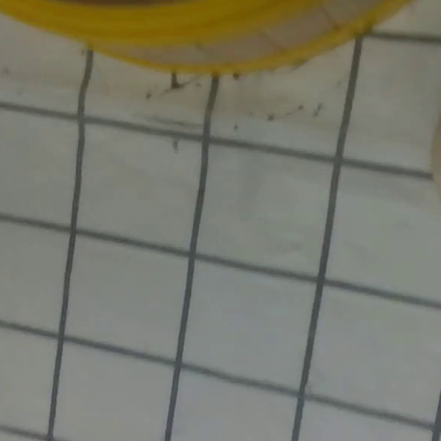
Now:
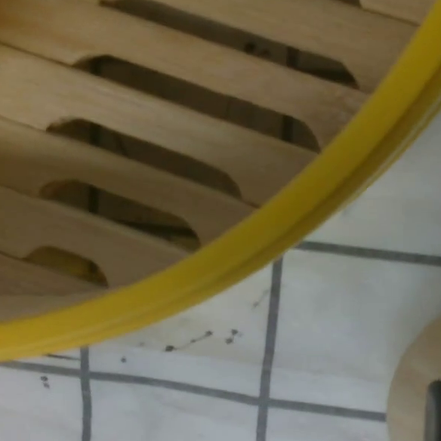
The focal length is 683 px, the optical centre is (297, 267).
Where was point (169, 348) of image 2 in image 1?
[270, 118]
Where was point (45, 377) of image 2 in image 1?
[176, 141]
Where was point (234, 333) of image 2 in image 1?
[320, 107]
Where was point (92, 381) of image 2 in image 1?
[210, 146]
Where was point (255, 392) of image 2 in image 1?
[332, 152]
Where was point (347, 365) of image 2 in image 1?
[404, 129]
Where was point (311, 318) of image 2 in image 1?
[379, 93]
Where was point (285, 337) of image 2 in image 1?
[359, 109]
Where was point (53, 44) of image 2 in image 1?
out of view
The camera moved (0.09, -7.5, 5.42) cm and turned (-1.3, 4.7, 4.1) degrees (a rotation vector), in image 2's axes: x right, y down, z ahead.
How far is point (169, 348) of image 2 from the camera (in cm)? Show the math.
In image 1: (270, 118)
Lens distortion: small
With the camera's turn undone = (270, 118) rotated by (1.3, -4.7, -4.1) degrees = (202, 105)
Shift in y = 105 - 348 = -243 px
Pixels from centre = 105 - 267 = -162 px
Depth = (focal length * move down - pixels from centre * move ahead) / shift = (683 * (-7.5) - (-162) * 5.42) / (-243) = (-5122.5 - (-878.04)) / (-243) = -4244.46 / (-243) = 17.5 cm
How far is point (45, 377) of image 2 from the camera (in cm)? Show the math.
In image 1: (176, 141)
Lens distortion: small
With the camera's turn undone = (176, 141) rotated by (1.3, -4.7, -4.1) degrees = (107, 134)
Shift in y = 134 - 377 = -243 px
Pixels from centre = 134 - 267 = -133 px
Depth = (focal length * move down - pixels from centre * move ahead) / shift = (683 * (-7.5) - (-133) * 5.42) / (-243) = (-5122.5 - (-720.86)) / (-243) = -4401.64 / (-243) = 18.1 cm
